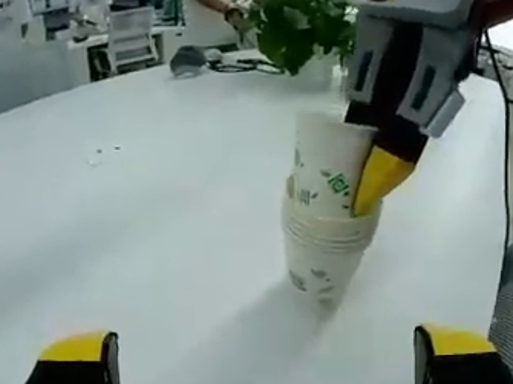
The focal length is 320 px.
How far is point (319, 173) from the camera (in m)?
0.20
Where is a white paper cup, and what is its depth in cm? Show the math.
Position in the image: (333, 146)
Endpoints: (318, 214), (337, 116)
Size in pixels = √((337 - 318)² + (214 - 116)²) = 100 px
Physical size ≈ 6.6 cm
Distance = focal length · physical size / size in pixels = 320 · 6.6 / 100 = 21.1 cm
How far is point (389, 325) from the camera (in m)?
0.26
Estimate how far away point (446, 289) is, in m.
0.29
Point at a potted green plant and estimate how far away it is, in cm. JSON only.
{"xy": [302, 29], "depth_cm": 73.2}
